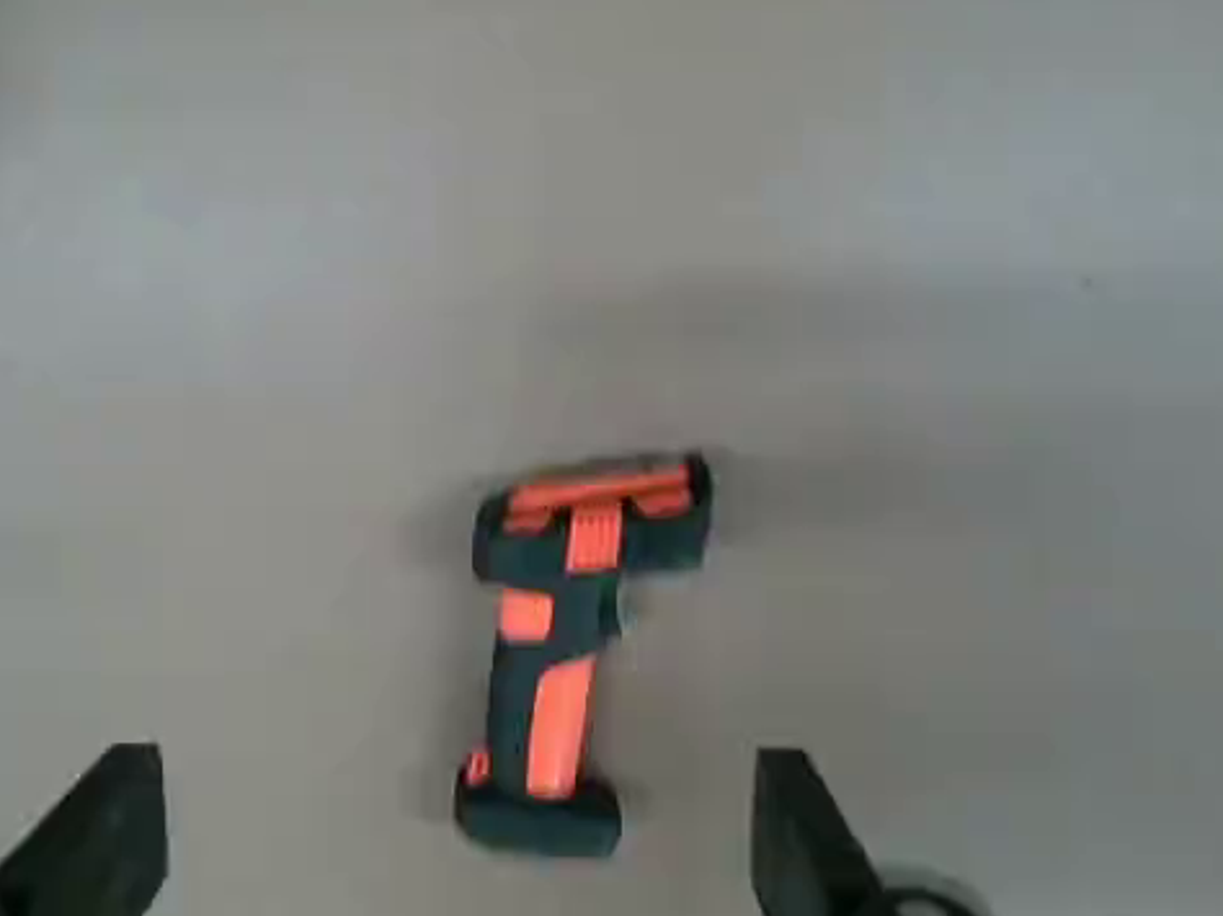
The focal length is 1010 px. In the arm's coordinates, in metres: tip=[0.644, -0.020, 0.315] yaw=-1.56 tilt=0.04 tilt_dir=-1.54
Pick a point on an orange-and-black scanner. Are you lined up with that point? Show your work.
Orange-and-black scanner: pixel (556, 540)
Going straight down, the gripper lands at: (487, 461)
Offset right in the picture: about 0.029 m
Offset up in the picture: about -0.025 m
Picture right, in the arm's axes = (cos(yaw), sin(yaw)) = (cos(-1.56), sin(-1.56)) = (0.011, -1.000)
Picture up, in the arm's axes = (-sin(yaw), cos(yaw)) = (1.000, 0.011)
Move = offset right * picture right + offset up * picture up = 0.029 * (0.011, -1.000) + (-0.025) * (1.000, 0.011) = (-0.025, -0.029) m
New position = tip + move = (0.644, -0.020) + (-0.025, -0.029) = (0.619, -0.049) m
Length of the move = sqrt((-0.025)^2 + (-0.029)^2) = 0.038 m
Lined up (within 0.02 m)? 0.038 >= 0.02, so no
